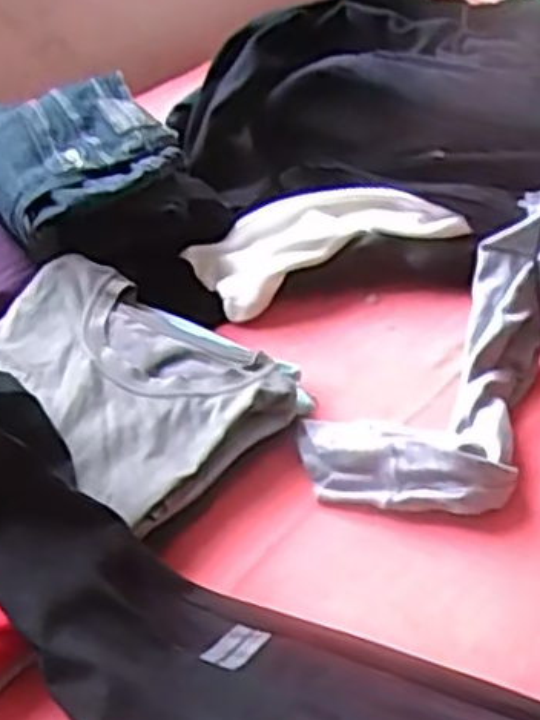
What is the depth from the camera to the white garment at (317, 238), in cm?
97.5
